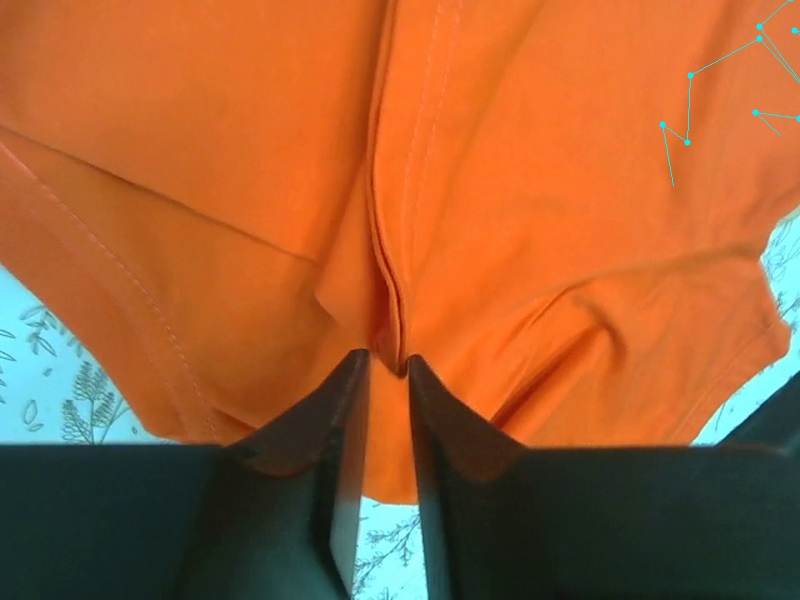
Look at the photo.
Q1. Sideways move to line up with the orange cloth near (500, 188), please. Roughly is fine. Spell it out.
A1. Right four centimetres.

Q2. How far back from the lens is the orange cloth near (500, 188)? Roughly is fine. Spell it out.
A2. Eighteen centimetres.

